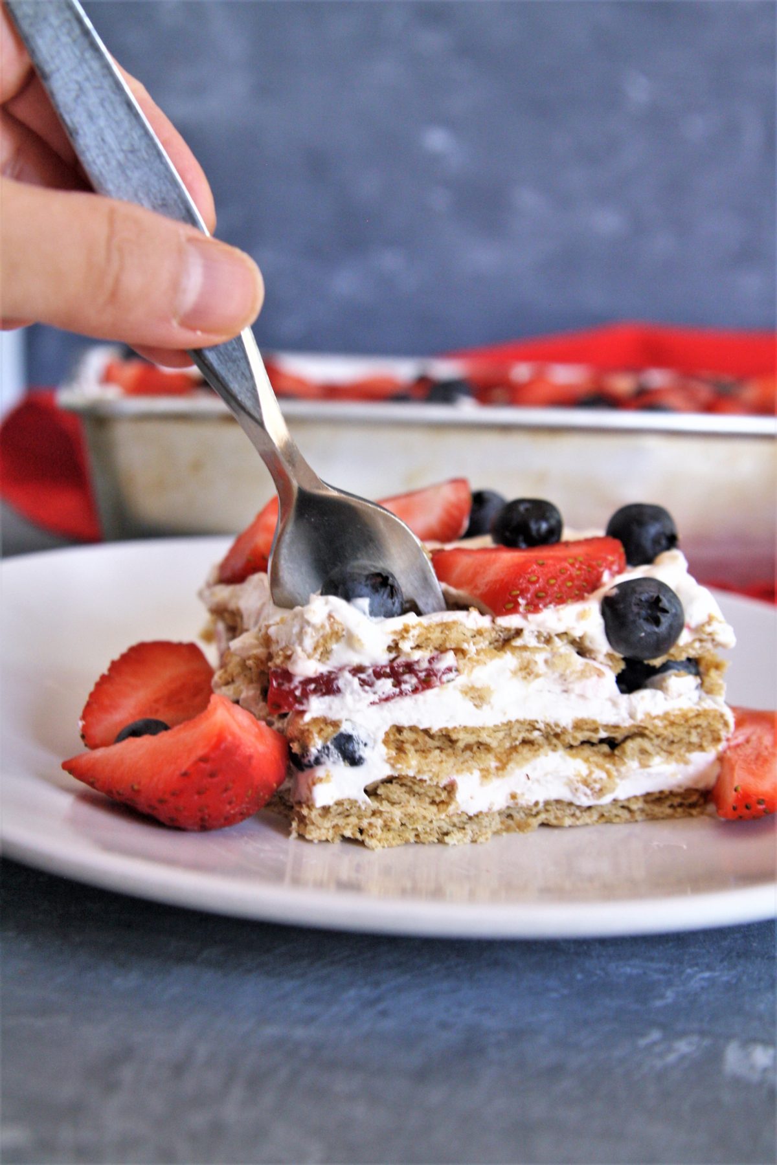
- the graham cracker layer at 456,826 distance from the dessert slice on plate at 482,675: 1.0 inches.
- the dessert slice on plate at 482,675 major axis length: 3.2 inches.
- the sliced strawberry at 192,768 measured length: 1.2 inches.
